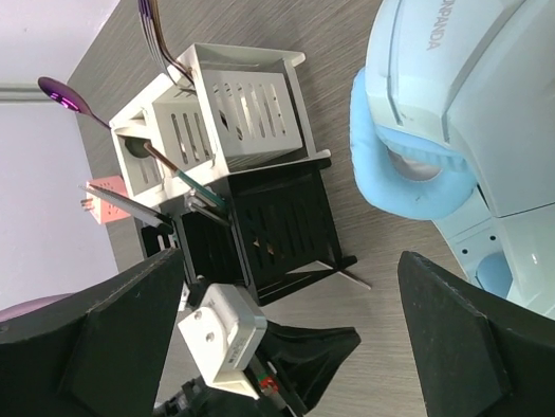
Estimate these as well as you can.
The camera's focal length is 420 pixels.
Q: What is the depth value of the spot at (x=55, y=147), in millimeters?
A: 876
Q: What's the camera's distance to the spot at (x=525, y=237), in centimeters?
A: 14.9
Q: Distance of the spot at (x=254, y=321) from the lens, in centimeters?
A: 24.8
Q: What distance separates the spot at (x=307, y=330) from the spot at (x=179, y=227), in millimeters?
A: 153
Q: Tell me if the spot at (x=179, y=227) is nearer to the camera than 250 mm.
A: No.
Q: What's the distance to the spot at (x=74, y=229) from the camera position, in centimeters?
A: 86.6
